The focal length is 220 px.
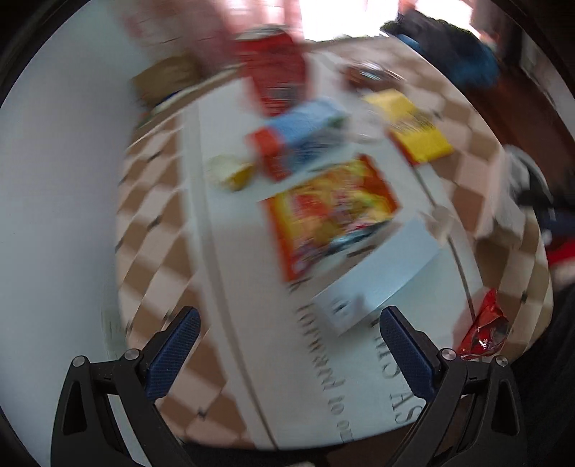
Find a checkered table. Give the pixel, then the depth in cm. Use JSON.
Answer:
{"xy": [151, 222], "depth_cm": 23.6}

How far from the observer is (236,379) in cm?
17.4

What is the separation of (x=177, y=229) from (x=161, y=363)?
185 mm

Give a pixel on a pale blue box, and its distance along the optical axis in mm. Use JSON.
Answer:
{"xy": [377, 276], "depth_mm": 145}

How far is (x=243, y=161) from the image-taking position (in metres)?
0.223

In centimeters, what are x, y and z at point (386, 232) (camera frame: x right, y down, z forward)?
(8.5, -1.0, 17.8)

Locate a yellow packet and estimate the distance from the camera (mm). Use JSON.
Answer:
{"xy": [417, 125], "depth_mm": 186}

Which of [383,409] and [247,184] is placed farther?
[247,184]

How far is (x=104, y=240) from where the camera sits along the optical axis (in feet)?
1.630

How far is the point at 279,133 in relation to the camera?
0.166 meters

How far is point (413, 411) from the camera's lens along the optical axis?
0.437ft

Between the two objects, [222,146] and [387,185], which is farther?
[222,146]

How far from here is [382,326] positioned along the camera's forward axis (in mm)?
104

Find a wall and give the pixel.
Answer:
(54, 179)

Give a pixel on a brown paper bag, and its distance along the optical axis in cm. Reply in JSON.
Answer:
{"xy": [169, 78], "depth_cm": 66.1}

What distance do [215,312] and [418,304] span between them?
18.2 cm

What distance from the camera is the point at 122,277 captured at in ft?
0.753

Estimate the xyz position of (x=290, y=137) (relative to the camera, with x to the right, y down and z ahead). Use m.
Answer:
(0.002, -0.086, 0.164)

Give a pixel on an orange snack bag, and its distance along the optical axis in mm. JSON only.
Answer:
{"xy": [334, 216], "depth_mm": 170}

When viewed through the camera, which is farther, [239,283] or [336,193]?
[239,283]

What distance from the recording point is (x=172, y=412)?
0.573 feet

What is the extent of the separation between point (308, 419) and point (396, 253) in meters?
0.164

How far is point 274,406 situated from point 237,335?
77 millimetres
